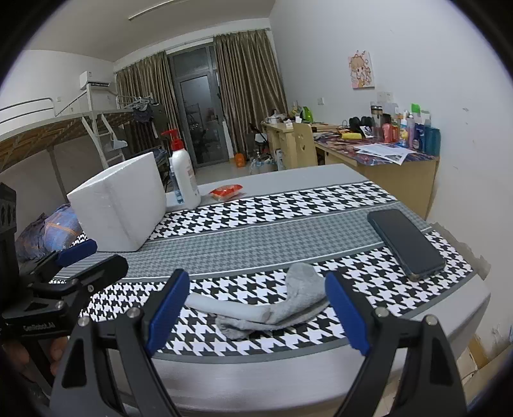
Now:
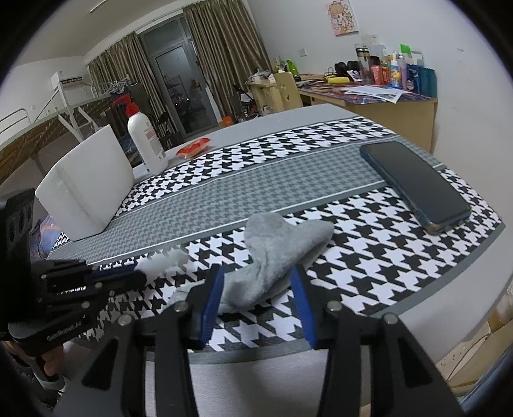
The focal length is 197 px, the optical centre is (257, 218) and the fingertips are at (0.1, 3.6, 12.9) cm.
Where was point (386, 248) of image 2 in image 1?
[380, 289]
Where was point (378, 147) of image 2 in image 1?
[381, 214]
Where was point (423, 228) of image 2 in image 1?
[407, 277]
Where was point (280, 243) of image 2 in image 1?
[308, 286]
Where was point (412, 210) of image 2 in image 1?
[400, 264]
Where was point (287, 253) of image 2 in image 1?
[311, 292]
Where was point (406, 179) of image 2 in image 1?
[399, 241]
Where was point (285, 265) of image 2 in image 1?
[307, 300]
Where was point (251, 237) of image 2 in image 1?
[290, 277]
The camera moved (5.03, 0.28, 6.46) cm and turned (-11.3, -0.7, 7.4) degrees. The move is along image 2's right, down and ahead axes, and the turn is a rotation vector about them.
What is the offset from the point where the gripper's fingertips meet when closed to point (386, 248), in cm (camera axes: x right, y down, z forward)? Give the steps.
Match in image 1: (380, 289)
Lens distortion: too large to triangulate
Depth by eye ≈ 12.1 cm
Right of the camera ≈ 9.6 cm
Down from the camera ≈ 2.2 cm
Offset = (right, down, depth) - fingertips = (9.6, 2.2, 12.1) - (0.1, 3.6, 12.9) = (9.5, -1.4, -0.8) cm
If I closed now, would that point be between the fingertips? no
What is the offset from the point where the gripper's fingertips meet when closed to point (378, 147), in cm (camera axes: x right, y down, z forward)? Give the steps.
Match in image 1: (381, 214)
Lens distortion: too large to triangulate
Depth by eye ≈ 20.0 cm
Right of the camera ≈ 15.1 cm
Down from the camera ≈ -9.0 cm
Offset = (right, down, depth) - fingertips = (15.1, -9.0, 20.0) - (0.1, 3.6, 12.9) = (15.0, -12.6, 7.1) cm
If I closed now, would that point be between the fingertips? no
